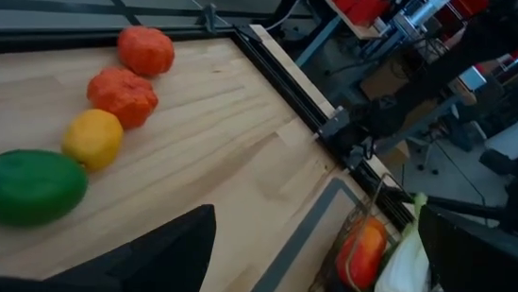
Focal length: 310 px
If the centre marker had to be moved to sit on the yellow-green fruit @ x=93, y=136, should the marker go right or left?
Left
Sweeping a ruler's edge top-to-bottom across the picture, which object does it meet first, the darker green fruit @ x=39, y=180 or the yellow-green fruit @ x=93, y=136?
The yellow-green fruit
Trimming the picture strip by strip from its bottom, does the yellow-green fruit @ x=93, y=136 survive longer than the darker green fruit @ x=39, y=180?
Yes
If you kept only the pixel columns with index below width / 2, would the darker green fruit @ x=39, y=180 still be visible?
Yes
